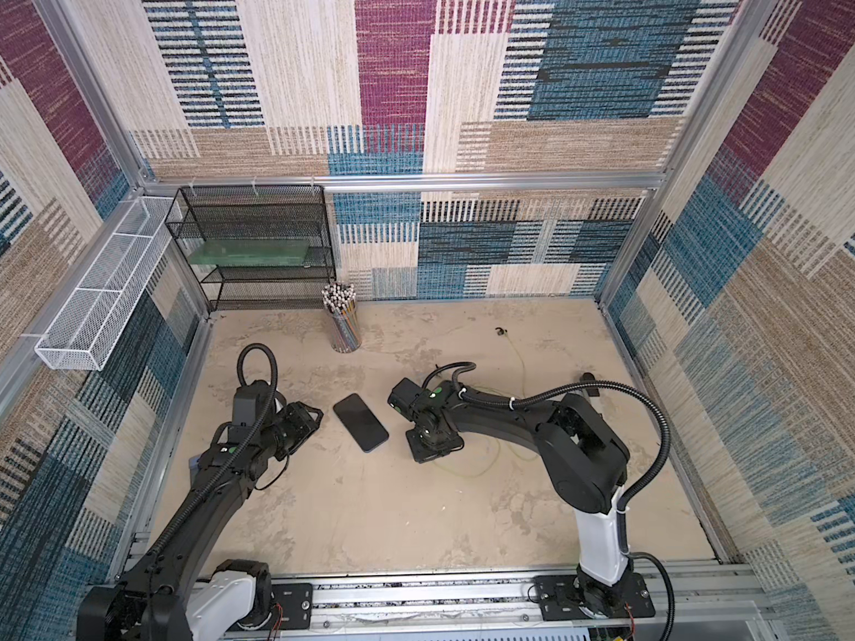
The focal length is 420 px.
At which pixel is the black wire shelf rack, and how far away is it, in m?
(247, 246), 1.075 m
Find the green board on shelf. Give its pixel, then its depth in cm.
(220, 253), 99.6 cm
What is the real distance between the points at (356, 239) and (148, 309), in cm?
53.7
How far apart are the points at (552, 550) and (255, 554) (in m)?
0.58
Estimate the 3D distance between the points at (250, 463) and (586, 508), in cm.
45.1
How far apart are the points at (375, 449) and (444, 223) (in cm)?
59.0
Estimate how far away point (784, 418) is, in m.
0.70
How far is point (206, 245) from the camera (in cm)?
104.9
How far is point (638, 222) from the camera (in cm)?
104.8
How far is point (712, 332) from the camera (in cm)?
86.4
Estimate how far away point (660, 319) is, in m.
1.03
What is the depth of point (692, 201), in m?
0.90
